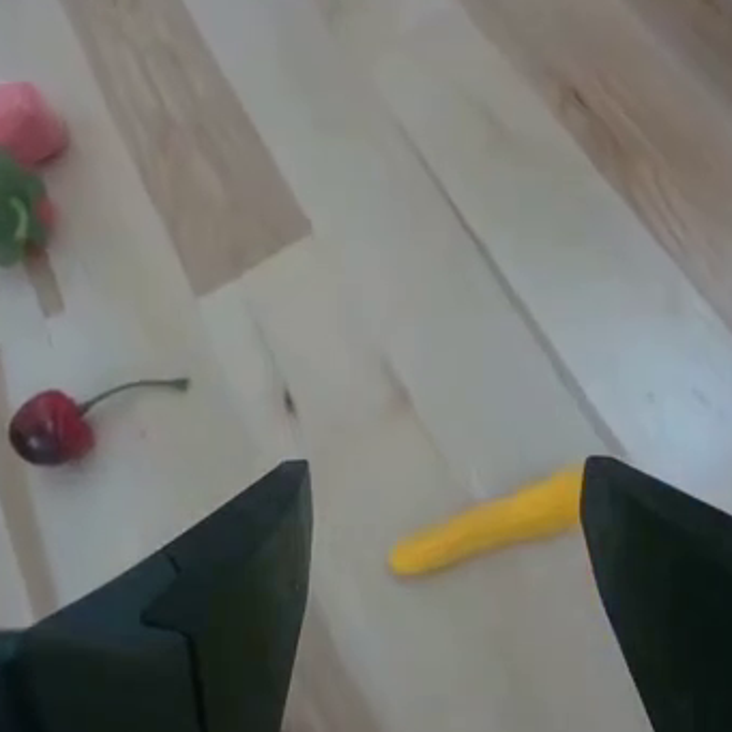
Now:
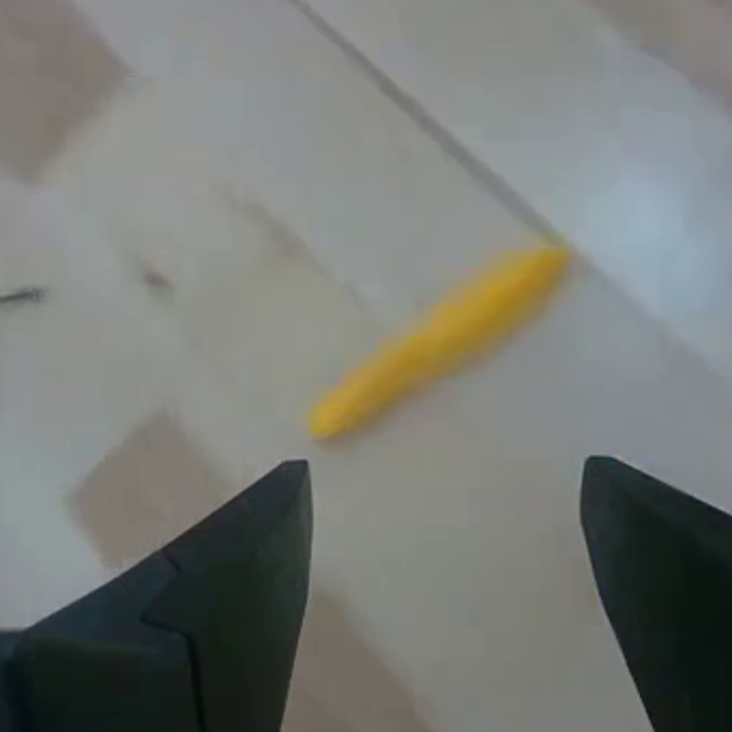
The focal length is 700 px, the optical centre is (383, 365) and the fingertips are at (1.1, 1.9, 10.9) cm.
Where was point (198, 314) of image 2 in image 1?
[314, 442]
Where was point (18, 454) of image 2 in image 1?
[136, 514]
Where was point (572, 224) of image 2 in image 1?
[631, 432]
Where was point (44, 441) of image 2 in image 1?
[160, 509]
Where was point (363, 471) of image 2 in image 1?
[424, 609]
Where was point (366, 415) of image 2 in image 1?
[438, 564]
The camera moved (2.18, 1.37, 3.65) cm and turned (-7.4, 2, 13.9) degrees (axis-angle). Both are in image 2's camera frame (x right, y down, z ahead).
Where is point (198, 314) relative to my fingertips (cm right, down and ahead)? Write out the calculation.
Same point in image 1: (314, 442)
Lens distortion: small
Corrected for the turn = (314, 442) rotated by (7.4, -2, -13.9) degrees = (300, 369)
Disparity in x = 300 − 198 = 102 px
Pixels from centre = 300 − 383 = -83 px
Depth = (focal length × move right − pixels from centre × move ahead) / disparity = (700 × 2.18 − (-83) × 3.65) / 102 = (1526 − (-302.95)) / 102 = 1828.95 / 102 = 17.9 cm
Right of the camera = (x − centre x) × depth / focal length = (198 − 383) × 17.9 / 700 = -4.7 cm
Down from the camera = (y − centre y) × depth / focal length = (314 − 365) × 17.9 / 700 = -1.3 cm
From the fingertips = (right, down, depth) − fingertips = (-4.7, -1.3, 17.9) − (1.1, 1.9, 10.9) = (-5.8, -3.2, 7.0) cm
Is that point where the fingertips would close? no
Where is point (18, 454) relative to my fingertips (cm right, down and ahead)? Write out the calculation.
Same point in image 1: (136, 514)
Lens distortion: small
Corrected for the turn = (136, 514) rotated by (7.4, -2, -13.9) degrees = (147, 480)
Disparity in x = 147 − 18 = 129 px
Pixels from centre = 147 − 383 = -236 px
Depth = (focal length × move right − pixels from centre × move ahead) / disparity = (700 × 2.18 − (-236) × 3.65) / 129 = (1526 − (-861.4)) / 129 = 2387.4 / 129 = 18.5 cm
Right of the camera = (x − centre x) × depth / focal length = (18 − 383) × 18.5 / 700 = -9.6 cm
Down from the camera = (y − centre y) × depth / focal length = (454 − 365) × 18.5 / 700 = 2.4 cm
From the fingertips = (right, down, depth) − fingertips = (-9.6, 2.4, 18.5) − (1.1, 1.9, 10.9) = (-10.7, 0.5, 7.6) cm
Is that point where the fingertips would close? no
